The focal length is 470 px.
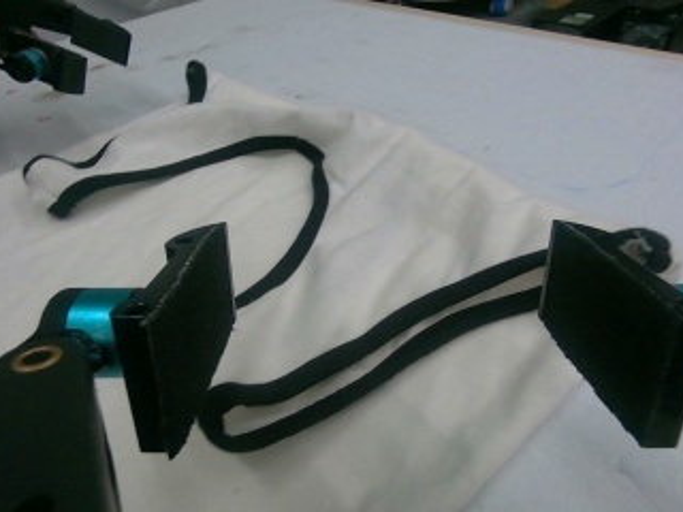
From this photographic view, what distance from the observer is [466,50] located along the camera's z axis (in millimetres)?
404

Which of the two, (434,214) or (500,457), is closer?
(500,457)

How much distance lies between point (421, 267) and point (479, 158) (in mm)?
99

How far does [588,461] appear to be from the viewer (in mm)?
134

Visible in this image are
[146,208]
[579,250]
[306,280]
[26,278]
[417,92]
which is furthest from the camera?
[417,92]

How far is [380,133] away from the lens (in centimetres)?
29.9

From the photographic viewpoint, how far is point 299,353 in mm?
175

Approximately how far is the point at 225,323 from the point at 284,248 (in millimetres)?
128

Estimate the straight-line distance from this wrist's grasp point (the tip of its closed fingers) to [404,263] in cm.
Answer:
9.5

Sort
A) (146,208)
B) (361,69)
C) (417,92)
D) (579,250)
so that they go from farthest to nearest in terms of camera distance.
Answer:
(361,69)
(417,92)
(146,208)
(579,250)

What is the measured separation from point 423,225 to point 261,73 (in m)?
0.264

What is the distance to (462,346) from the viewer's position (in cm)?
16.9

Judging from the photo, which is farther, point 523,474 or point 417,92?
point 417,92

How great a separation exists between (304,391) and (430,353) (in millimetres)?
47

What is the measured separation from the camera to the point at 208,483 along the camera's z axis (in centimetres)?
14.2

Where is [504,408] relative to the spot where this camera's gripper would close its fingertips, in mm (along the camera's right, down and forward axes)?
(44, 43, 38)

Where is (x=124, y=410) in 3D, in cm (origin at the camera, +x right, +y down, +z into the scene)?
(-7.7, 5.5, 16.5)

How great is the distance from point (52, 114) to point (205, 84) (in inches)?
5.23

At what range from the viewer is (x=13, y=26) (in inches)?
11.57

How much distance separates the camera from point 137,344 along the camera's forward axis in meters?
0.068

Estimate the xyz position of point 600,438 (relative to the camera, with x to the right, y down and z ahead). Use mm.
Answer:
(78, 55, 139)

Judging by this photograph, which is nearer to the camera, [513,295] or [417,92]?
[513,295]

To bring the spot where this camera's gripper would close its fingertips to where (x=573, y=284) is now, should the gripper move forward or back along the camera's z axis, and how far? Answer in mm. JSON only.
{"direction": "back", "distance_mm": 19}

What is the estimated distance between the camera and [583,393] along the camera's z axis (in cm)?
15.0

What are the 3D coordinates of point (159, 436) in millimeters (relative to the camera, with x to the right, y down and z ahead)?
(-28, 28, 71)

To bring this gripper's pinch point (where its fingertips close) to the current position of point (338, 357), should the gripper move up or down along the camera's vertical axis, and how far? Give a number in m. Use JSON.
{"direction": "down", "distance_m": 0.031}

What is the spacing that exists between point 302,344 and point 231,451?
0.046m
